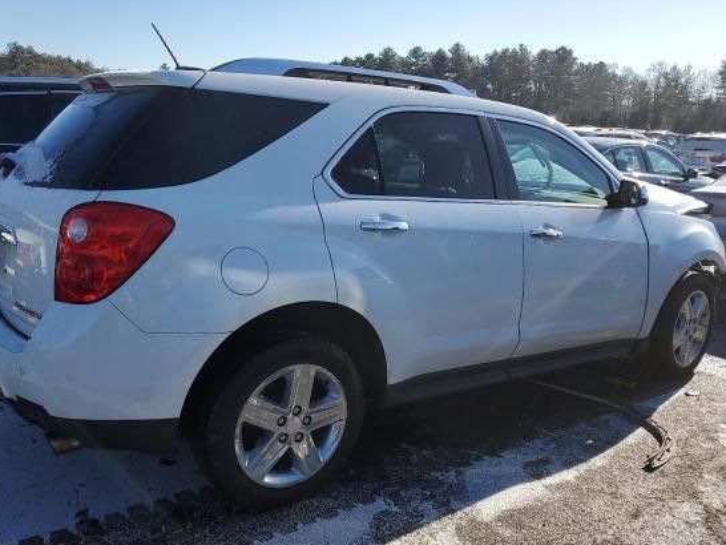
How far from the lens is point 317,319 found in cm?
308

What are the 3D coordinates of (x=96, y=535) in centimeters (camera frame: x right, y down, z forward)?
(-107, 105, 283)

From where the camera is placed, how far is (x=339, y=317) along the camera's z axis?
3.11m

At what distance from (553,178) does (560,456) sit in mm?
1560

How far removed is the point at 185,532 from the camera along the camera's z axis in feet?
9.47

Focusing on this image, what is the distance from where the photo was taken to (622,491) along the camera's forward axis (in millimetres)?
3453

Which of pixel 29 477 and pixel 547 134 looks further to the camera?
pixel 547 134

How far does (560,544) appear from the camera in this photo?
9.73 ft

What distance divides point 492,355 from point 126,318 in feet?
6.45

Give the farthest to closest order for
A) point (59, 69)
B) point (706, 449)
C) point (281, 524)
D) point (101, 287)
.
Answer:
point (59, 69)
point (706, 449)
point (281, 524)
point (101, 287)

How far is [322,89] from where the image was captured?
3.20m

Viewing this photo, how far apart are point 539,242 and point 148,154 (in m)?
2.06

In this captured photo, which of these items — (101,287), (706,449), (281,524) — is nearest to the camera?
(101,287)

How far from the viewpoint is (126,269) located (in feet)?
8.32

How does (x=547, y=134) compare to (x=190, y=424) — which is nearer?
(x=190, y=424)

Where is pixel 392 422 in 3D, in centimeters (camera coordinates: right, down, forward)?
(17, 86, 408)

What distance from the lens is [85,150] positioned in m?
2.84

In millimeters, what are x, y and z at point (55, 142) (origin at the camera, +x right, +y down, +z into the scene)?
(-1347, -567, 3123)

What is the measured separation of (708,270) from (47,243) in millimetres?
4308

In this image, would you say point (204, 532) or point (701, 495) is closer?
point (204, 532)

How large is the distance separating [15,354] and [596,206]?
317 cm

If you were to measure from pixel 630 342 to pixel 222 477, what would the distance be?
2.93m

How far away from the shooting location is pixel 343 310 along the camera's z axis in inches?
120
